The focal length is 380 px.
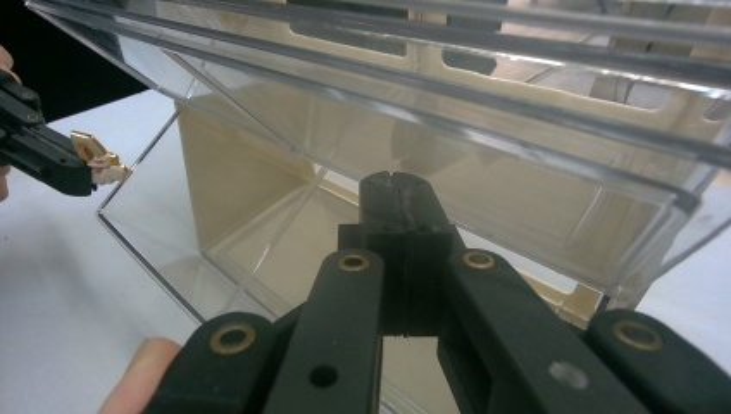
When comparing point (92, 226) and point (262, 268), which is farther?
point (92, 226)

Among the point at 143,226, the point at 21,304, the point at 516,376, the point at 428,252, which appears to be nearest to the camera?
the point at 516,376

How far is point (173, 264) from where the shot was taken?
301 millimetres

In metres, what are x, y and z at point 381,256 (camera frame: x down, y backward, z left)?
(0.011, -0.086, -0.004)

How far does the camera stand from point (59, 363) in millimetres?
241

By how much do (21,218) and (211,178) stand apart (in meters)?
0.224

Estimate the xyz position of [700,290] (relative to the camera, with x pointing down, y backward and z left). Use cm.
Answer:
(5.9, -26.0, -23.4)

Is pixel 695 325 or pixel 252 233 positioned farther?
pixel 252 233

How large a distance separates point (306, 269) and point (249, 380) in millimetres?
238

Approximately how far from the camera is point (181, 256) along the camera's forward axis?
1.009ft

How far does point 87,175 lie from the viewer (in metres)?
0.204

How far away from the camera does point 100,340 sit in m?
0.252

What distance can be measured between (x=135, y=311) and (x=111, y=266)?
0.060 meters

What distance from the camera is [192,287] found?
283 mm

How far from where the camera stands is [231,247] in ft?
1.012

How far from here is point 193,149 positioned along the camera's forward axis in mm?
264

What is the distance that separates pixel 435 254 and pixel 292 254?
228mm

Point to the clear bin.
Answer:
(518, 95)
